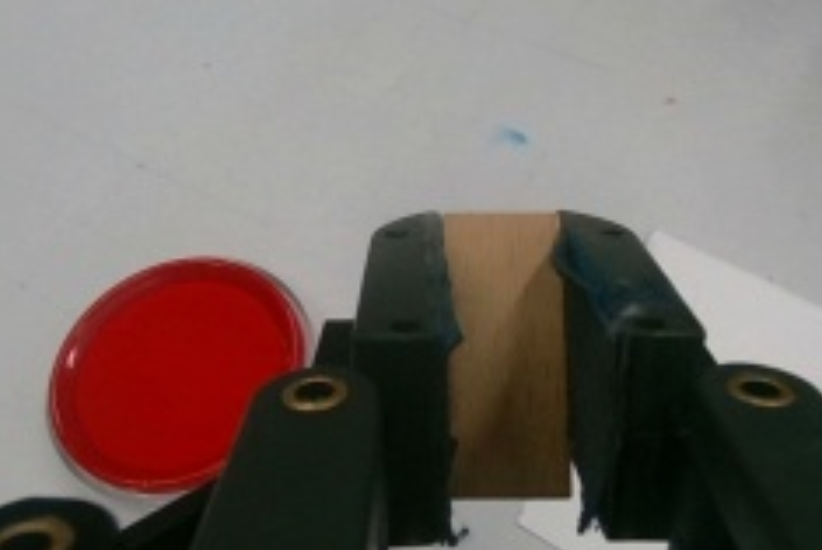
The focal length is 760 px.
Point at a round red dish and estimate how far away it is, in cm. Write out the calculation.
Pixel: (187, 338)
Edges: (88, 475), (248, 266)
Span in pixels = √((248 − 88)² + (475 − 266)²) = 263 px
Physical span ≈ 7.6 cm
Distance from the camera = focal length × physical span / span in pixels = 760 × 7.6 / 263 = 22.0 cm
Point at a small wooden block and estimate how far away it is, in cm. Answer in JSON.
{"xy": [505, 366], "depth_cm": 9.7}
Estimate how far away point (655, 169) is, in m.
0.264
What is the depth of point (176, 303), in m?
0.236
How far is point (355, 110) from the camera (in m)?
0.287
